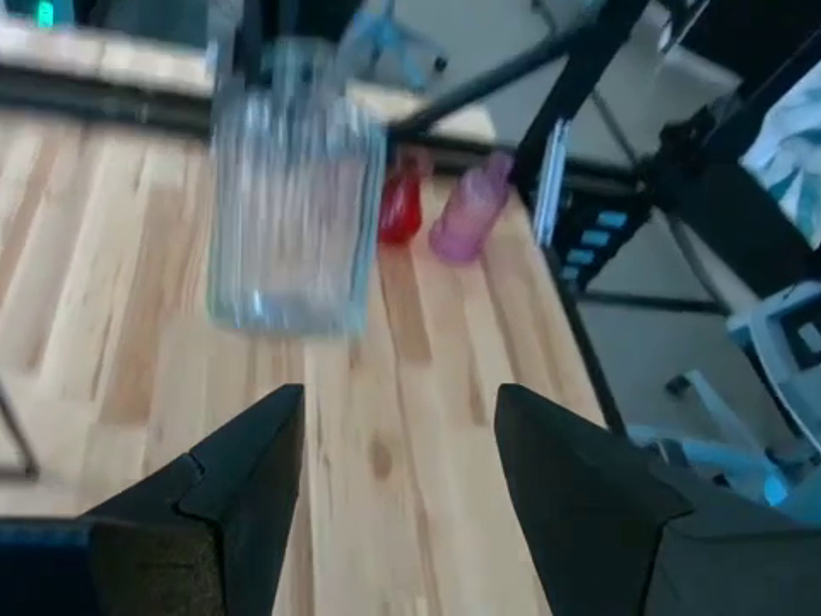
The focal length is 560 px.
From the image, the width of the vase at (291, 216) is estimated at 5.7 centimeters.
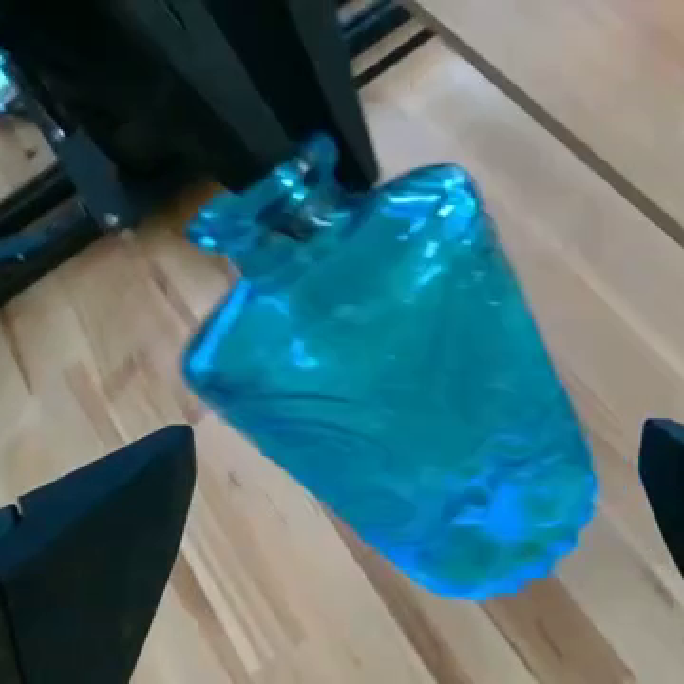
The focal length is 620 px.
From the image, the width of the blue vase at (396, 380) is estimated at 5.6 centimeters.
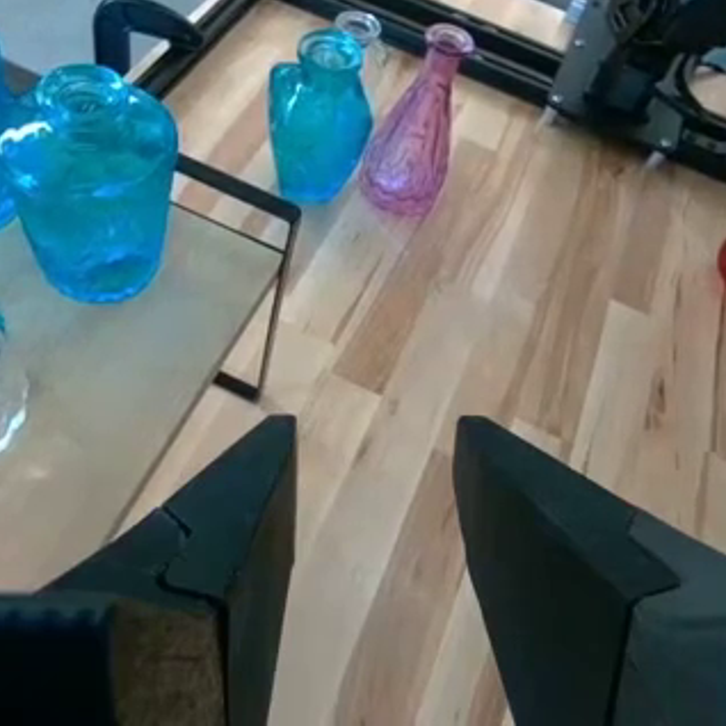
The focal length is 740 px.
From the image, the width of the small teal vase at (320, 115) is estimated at 7.2 centimeters.
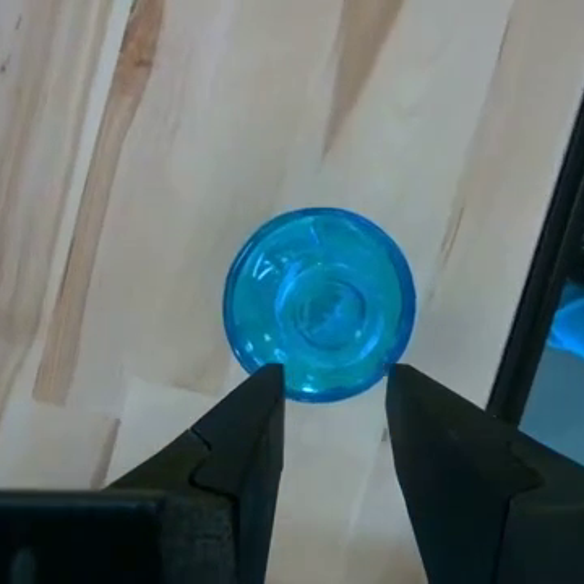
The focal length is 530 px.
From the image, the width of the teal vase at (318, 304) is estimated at 6.7 centimeters.
